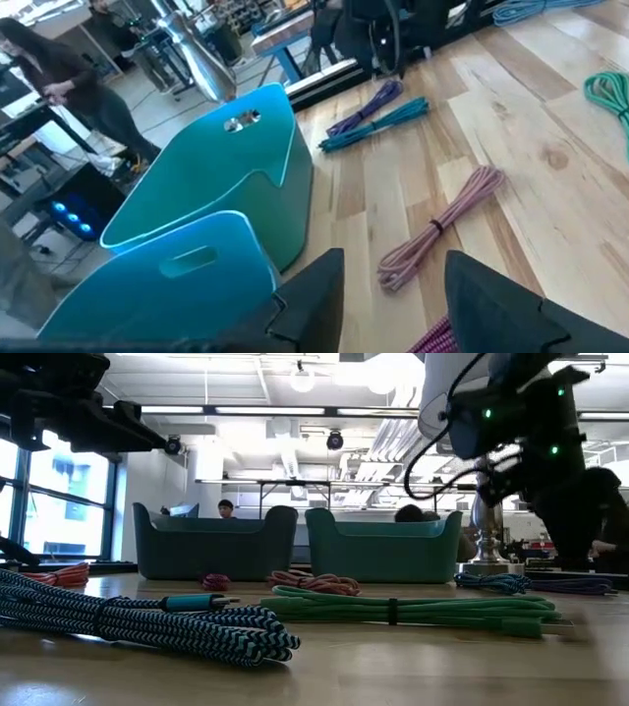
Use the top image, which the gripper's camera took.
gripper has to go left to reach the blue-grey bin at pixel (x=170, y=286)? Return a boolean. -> True
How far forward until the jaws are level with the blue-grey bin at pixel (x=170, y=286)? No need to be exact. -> Roughly 20 centimeters
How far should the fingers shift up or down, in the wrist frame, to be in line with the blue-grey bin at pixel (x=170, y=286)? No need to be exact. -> Down by 13 centimeters
